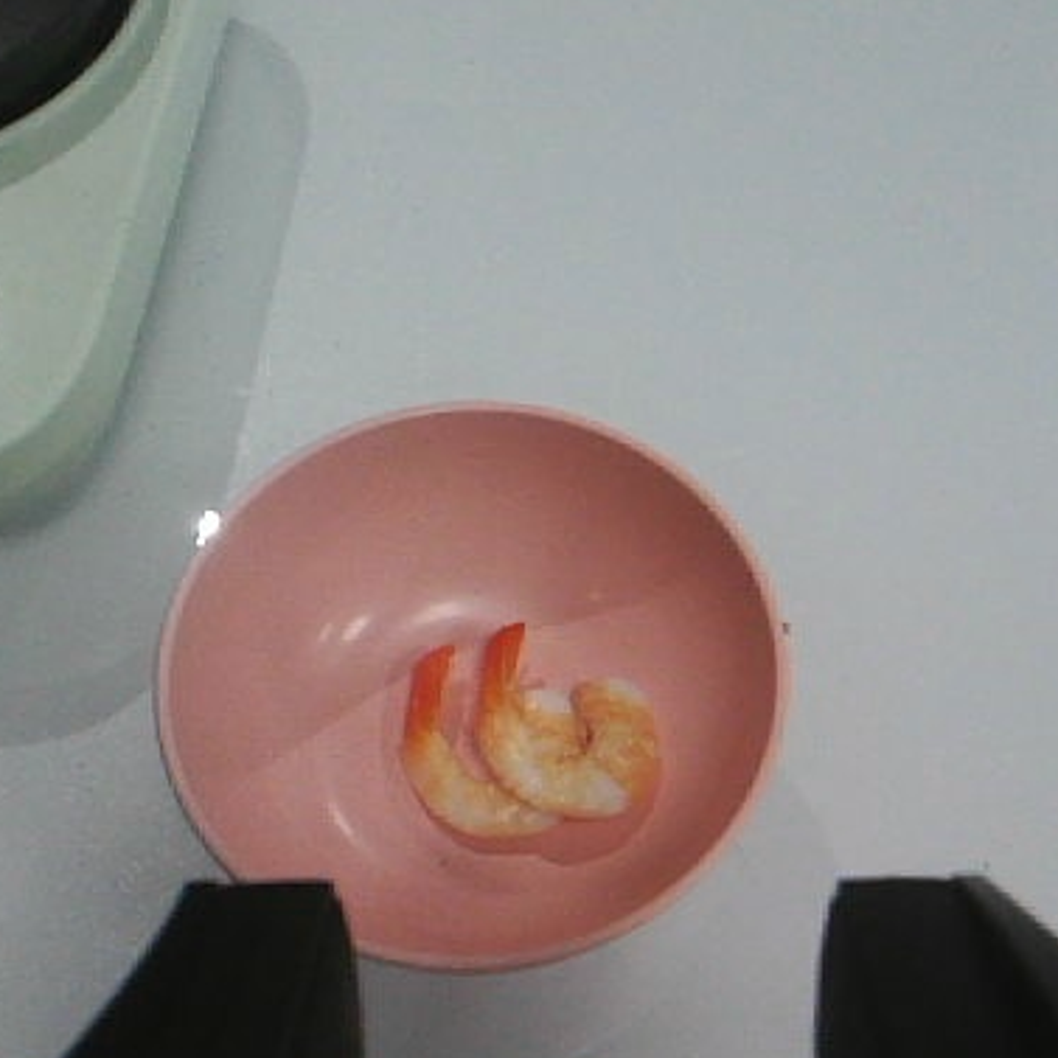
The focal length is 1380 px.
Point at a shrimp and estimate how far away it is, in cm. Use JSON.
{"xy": [467, 801], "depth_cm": 33.2}
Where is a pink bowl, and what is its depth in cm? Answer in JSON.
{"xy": [430, 526], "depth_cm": 34.8}
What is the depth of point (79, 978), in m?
0.325
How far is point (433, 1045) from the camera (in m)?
0.319
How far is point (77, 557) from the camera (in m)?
0.377
